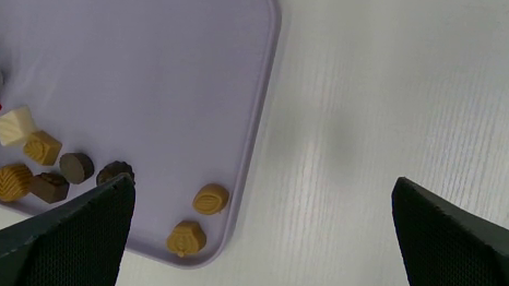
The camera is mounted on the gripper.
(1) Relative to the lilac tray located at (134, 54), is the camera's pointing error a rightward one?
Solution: Yes
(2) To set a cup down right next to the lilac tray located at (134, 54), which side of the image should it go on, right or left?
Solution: Left
